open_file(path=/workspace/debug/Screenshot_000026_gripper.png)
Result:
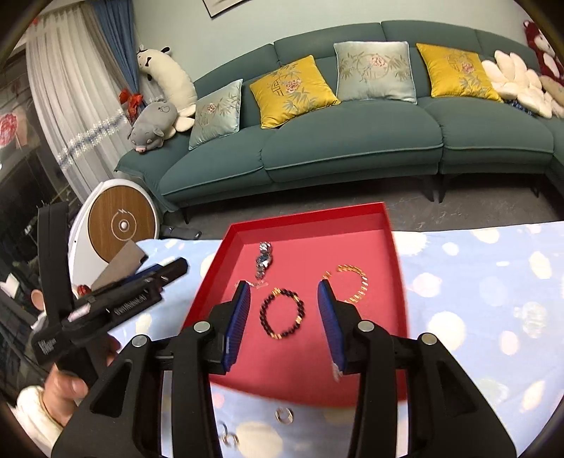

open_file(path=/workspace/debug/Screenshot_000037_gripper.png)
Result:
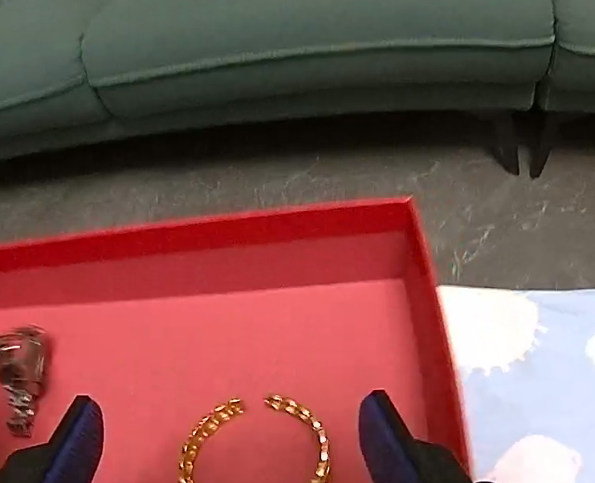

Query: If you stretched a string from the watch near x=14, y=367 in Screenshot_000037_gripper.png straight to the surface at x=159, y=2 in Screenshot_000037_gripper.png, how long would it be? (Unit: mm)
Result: 641 millimeters or so.
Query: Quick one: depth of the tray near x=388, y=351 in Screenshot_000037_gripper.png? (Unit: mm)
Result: That's 204 millimeters.
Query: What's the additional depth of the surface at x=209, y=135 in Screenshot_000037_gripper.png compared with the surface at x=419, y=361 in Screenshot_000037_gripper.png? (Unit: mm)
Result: My estimate is 859 millimeters.
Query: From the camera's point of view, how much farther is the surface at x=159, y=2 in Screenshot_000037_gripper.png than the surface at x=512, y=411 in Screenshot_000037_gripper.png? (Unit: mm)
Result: The surface at x=159, y=2 in Screenshot_000037_gripper.png is 496 millimeters farther back.
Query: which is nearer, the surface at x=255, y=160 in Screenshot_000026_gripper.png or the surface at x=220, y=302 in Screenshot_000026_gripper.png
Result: The surface at x=220, y=302 in Screenshot_000026_gripper.png is closer to the camera.
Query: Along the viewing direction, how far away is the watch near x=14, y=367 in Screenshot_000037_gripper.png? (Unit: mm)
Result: Looks like 199 millimeters.
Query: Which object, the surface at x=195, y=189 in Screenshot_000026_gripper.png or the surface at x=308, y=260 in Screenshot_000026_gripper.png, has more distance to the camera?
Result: Farther: the surface at x=195, y=189 in Screenshot_000026_gripper.png
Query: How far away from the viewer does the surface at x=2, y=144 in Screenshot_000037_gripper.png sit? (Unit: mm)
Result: Approximately 781 millimeters.
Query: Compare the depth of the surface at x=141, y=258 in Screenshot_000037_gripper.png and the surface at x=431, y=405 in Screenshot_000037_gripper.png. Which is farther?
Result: the surface at x=141, y=258 in Screenshot_000037_gripper.png
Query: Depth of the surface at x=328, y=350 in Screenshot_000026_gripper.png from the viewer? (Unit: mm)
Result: That's 198 millimeters.
